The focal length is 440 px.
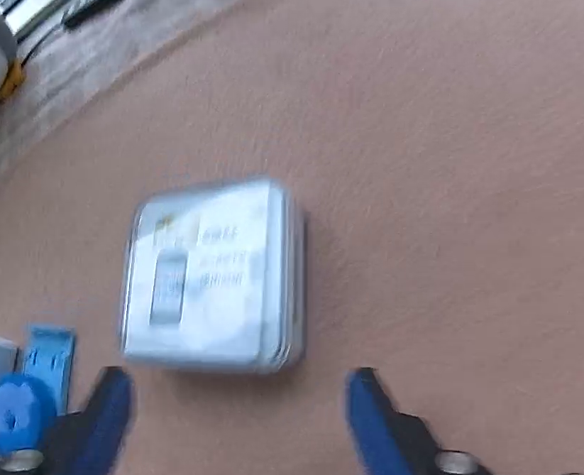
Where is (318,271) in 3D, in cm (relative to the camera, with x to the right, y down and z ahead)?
(1.0, 1.3, 16.8)

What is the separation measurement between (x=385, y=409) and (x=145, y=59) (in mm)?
246

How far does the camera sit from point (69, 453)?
0.07 m

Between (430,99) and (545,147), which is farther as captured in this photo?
(430,99)

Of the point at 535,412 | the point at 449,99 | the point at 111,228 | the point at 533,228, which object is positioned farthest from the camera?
the point at 111,228

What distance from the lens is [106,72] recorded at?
264 mm

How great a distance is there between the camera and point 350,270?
164 mm

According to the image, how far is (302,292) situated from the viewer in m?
0.16

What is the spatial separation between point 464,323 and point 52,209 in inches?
9.00

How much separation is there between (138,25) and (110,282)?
187 mm

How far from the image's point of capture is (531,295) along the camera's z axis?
0.14m

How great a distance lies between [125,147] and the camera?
0.750ft

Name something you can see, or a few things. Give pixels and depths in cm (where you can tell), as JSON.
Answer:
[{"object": "flat clear-cased packet", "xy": [211, 276]}, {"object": "blue card", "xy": [54, 354], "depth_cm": 19.5}]

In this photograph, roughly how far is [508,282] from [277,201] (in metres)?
0.09

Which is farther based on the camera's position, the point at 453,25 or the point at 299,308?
the point at 453,25

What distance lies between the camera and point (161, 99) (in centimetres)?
23.1

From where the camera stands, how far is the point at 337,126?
186 mm

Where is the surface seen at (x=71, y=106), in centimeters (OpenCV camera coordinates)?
(-14.9, -9.3, 26.6)
